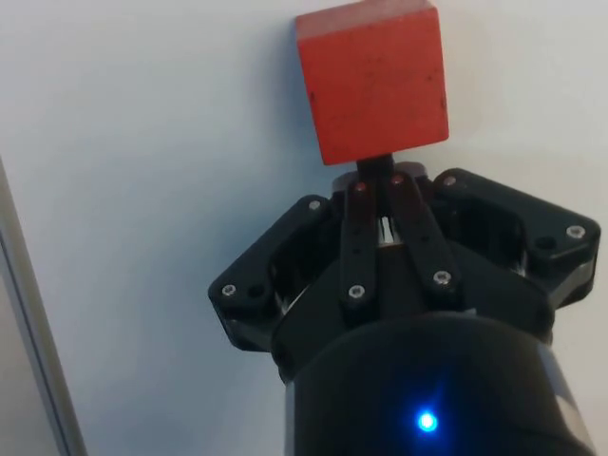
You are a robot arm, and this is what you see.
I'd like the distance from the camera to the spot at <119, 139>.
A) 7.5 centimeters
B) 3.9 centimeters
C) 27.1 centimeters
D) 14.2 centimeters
C

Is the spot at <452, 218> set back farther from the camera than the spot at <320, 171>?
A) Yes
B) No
B

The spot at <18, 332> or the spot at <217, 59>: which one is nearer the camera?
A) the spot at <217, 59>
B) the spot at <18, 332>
A

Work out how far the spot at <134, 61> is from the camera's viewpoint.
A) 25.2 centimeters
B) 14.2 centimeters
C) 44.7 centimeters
A

